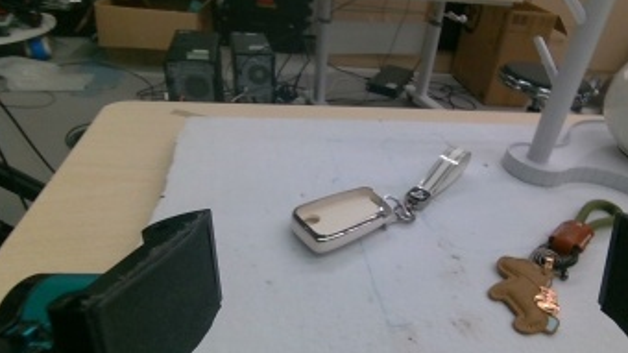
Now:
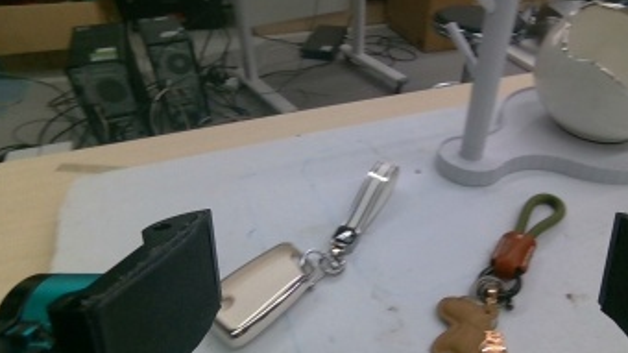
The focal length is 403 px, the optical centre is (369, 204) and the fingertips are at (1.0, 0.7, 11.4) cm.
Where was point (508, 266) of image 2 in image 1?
[566, 243]
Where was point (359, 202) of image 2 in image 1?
[432, 173]
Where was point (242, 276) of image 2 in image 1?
[327, 205]
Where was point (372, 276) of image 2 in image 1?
[438, 230]
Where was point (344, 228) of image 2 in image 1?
[418, 188]
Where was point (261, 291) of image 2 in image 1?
[343, 218]
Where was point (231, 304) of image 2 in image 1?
[317, 221]
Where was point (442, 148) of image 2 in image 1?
[511, 149]
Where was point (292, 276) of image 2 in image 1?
[371, 212]
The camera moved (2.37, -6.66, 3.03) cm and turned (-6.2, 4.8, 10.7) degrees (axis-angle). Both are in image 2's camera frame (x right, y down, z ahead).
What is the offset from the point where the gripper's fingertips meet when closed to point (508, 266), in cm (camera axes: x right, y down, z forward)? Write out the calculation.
In image 1: (566, 243)
Lens distortion: small
Corrected for the turn = (566, 243) rotated by (6.2, -4.8, -10.7) degrees = (526, 166)
Parallax in y = 166 - 266 = -100 px
Pixels from centre = 166 - 204 = -38 px
Depth = (focal length * move down - pixels from centre * move ahead) / parallax = (403 * (-6.66) - (-38) * 3.03) / (-100) = (-2683.98 - (-115.14)) / (-100) = -2568.84 / (-100) = 25.7 cm
Right of the camera = (x - centre x) * depth / focal length = (508 - 369) * 25.7 / 403 = 8.9 cm
Down from the camera = (y - centre y) * depth / focal length = (266 - 204) * 25.7 / 403 = 4.0 cm
From the fingertips = (right, down, depth) - fingertips = (8.9, 4.0, 25.7) - (1.0, 0.7, 11.4) = (7.9, 3.3, 14.3) cm
Between the fingers? no
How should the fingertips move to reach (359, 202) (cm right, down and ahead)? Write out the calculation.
In image 1: (432, 173)
Lens distortion: small
Corrected for the turn = (432, 173) rotated by (6.2, -4.8, -10.7) degrees = (388, 121)
Parallax in y = 121 - 202 = -81 px
Pixels from centre = 121 - 204 = -83 px
Depth = (focal length * move down - pixels from centre * move ahead) / parallax = (403 * (-6.66) - (-83) * 3.03) / (-81) = (-2683.98 - (-251.49)) / (-81) = -2432.49 / (-81) = 30.0 cm
Right of the camera = (x - centre x) * depth / focal length = (359 - 369) * 30.0 / 403 = -0.7 cm
Down from the camera = (y - centre y) * depth / focal length = (202 - 204) * 30.0 / 403 = -0.1 cm
From the fingertips = (right, down, depth) - fingertips = (-0.7, -0.1, 30.0) - (1.0, 0.7, 11.4) = (-1.7, -0.8, 18.6) cm
Between the fingers? no
